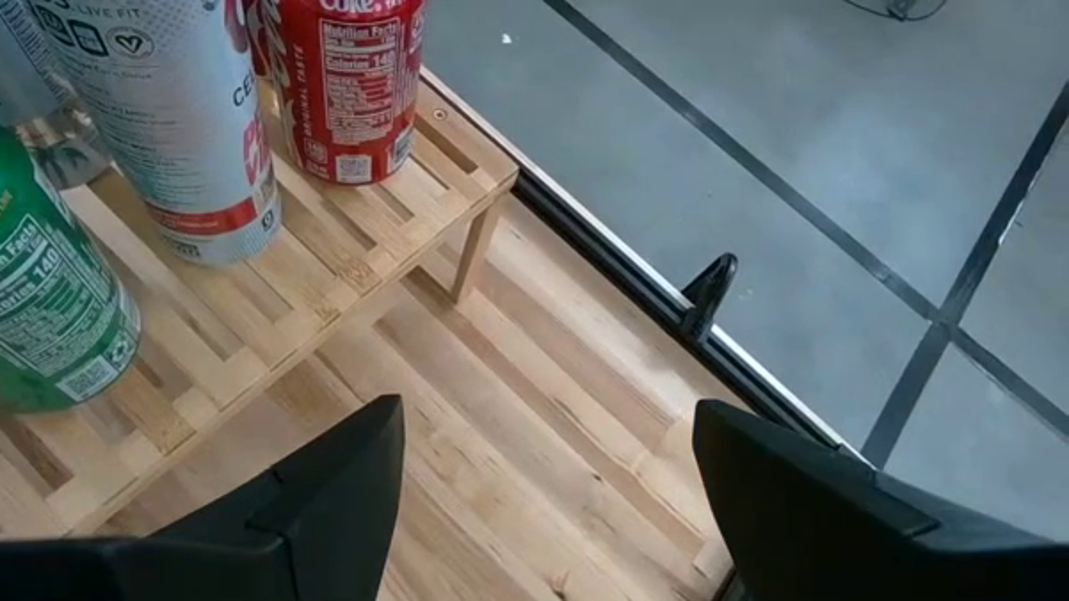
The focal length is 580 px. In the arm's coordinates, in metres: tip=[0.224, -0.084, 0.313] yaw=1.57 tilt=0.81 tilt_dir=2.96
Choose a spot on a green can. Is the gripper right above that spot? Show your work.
Green can: pixel (34, 317)
Spot straight below the gripper: (440, 542)
Offset right in the picture ~ -0.148 m
Offset up in the picture ~ 0.047 m
Picture right, in the arm's axes = (cos(yaw), sin(yaw)) = (cos(1.57), sin(1.57)) = (0.001, 1.000)
Picture up, in the arm's axes = (-sin(yaw), cos(yaw)) = (-1.000, 0.001)
Move = offset right * picture right + offset up * picture up = -0.148 * (0.001, 1.000) + 0.047 * (-1.000, 0.001) = (-0.047, -0.148) m
Target = tip + move = (0.224, -0.084) + (-0.047, -0.148) = (0.177, -0.232) m
Length of the move = sqrt((-0.047)**2 + (-0.148)**2) = 0.155 m
Lined up (within 0.02 m)? 0.155 >= 0.02, so no
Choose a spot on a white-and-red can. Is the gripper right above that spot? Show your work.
White-and-red can: pixel (344, 41)
Spot straight below the gripper: (440, 542)
Offset right in the picture ~ -0.065 m
Offset up in the picture ~ 0.159 m
Picture right, in the arm's axes = (cos(yaw), sin(yaw)) = (cos(1.57), sin(1.57)) = (0.001, 1.000)
Picture up, in the arm's axes = (-sin(yaw), cos(yaw)) = (-1.000, 0.001)
Move = offset right * picture right + offset up * picture up = -0.065 * (0.001, 1.000) + 0.159 * (-1.000, 0.001) = (-0.159, -0.065) m
Target = tip + move = (0.224, -0.084) + (-0.159, -0.065) = (0.065, -0.149) m
Length of the move = sqrt((-0.159)**2 + (-0.065)**2) = 0.172 m
Lined up (within 0.02 m)? 0.172 >= 0.02, so no
